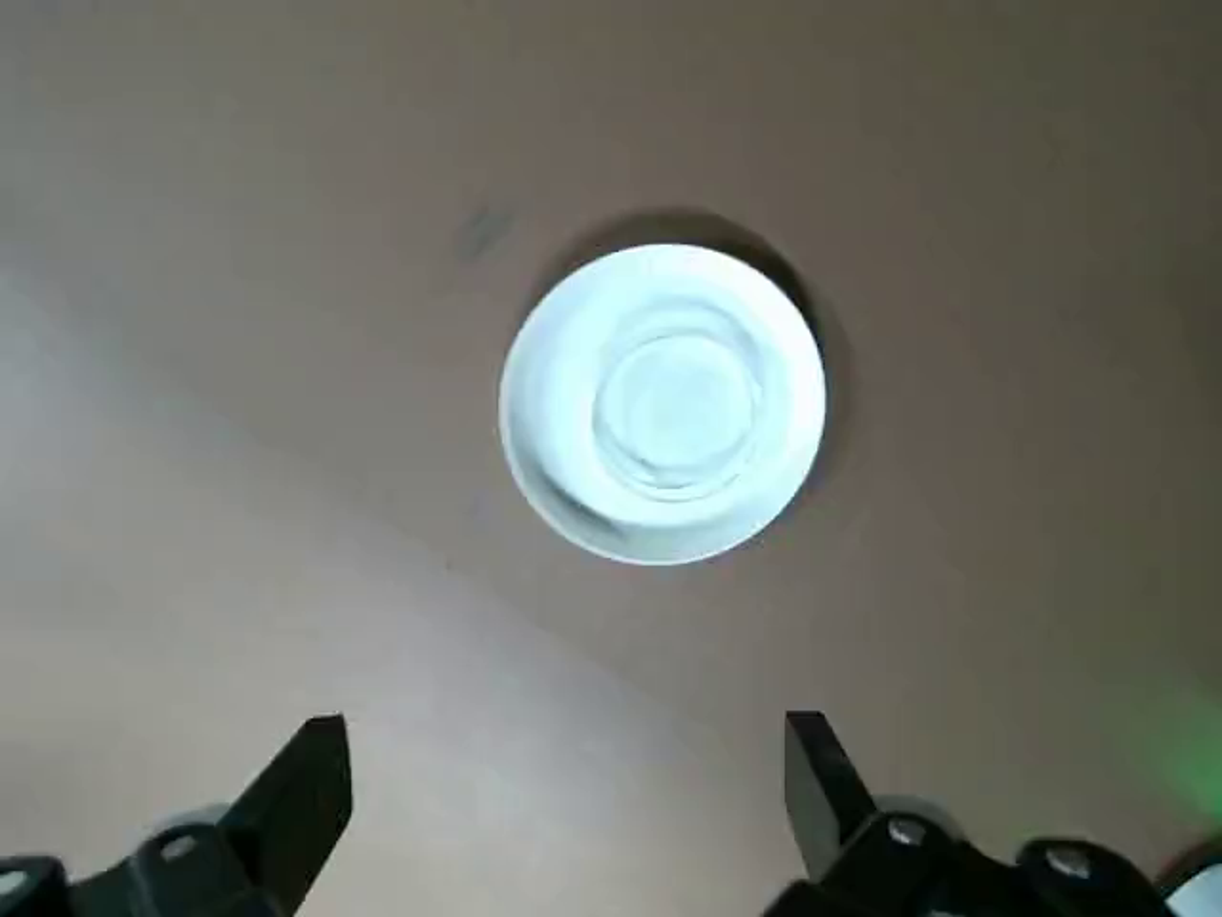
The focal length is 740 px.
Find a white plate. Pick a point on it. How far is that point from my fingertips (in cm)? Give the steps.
Where the fingertips would meet: at (572, 720), depth ≈ 15.6 cm
White plate: at (663, 392), depth ≈ 42.9 cm
Forward = object depth − fingertip depth = 42.9 − 15.6 = 27.3 cm
Right of the fingertips ≈ 3.8 cm
Down from the fingertips ≈ -9.5 cm
Straight-line distance = √(forward² + right² + down²) = √(27.3² + 3.8² + (-9.5)²) = 29.2 cm
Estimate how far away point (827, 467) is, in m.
0.450
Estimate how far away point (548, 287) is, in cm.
41.2
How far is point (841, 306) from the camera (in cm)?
42.5
